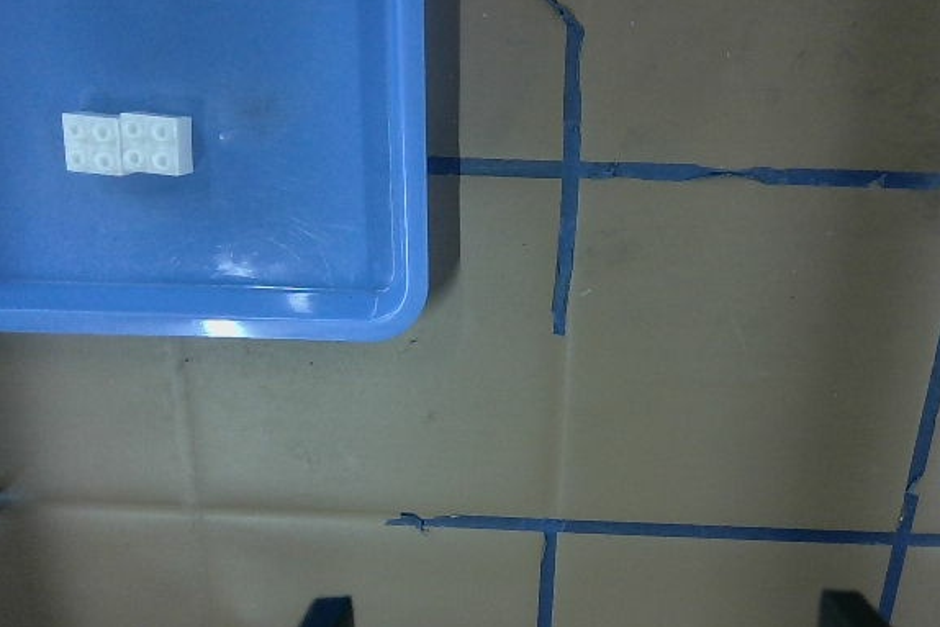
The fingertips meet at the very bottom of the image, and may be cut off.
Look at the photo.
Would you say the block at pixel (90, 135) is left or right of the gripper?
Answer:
left
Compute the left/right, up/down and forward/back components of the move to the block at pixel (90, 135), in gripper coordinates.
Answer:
257 millimeters to the left, 146 millimeters up, 278 millimeters forward
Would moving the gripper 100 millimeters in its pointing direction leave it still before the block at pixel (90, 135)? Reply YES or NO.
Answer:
YES
